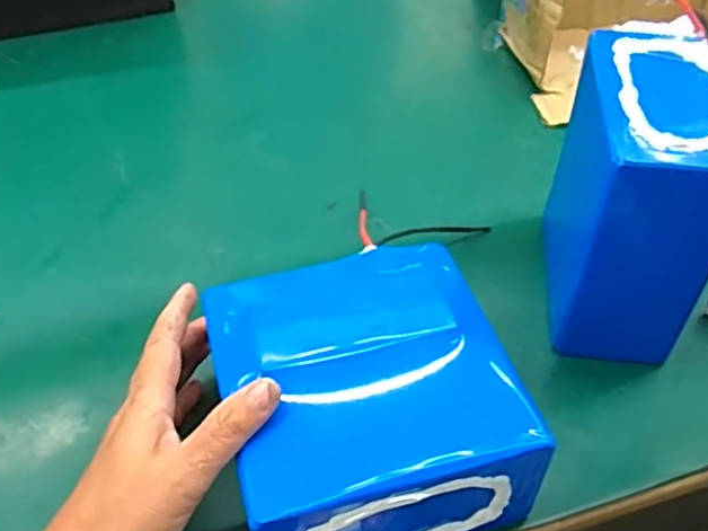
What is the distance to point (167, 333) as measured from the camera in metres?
0.364

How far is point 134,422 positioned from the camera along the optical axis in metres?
0.323

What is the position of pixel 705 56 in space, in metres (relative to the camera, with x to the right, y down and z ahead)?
(0.200, -0.117, 0.414)

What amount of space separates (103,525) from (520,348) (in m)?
0.280

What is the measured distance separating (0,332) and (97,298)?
6.4cm

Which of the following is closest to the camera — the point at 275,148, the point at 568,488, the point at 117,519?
the point at 117,519

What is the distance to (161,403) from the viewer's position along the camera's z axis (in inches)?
13.17

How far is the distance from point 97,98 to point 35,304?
269mm

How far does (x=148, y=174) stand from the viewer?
1.975ft

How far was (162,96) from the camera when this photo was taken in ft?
2.299

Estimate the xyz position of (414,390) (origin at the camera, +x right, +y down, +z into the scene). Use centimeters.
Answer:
(2.9, 6.1, 34.1)

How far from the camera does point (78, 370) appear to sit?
0.458m

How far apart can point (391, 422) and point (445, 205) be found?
0.262 meters

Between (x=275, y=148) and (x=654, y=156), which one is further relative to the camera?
(x=275, y=148)

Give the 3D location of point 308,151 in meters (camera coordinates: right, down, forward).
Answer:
(-0.040, -0.097, 0.632)

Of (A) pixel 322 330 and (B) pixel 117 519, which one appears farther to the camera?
(A) pixel 322 330

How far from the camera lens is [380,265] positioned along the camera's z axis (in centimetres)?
39.6

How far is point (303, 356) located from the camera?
346 mm

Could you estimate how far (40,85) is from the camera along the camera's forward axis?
2.335ft

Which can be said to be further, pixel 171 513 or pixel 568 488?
pixel 568 488

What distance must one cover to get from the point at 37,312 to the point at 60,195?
131 millimetres

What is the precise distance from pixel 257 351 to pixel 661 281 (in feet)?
0.746

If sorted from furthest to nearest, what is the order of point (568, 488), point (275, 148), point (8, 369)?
point (275, 148) → point (8, 369) → point (568, 488)
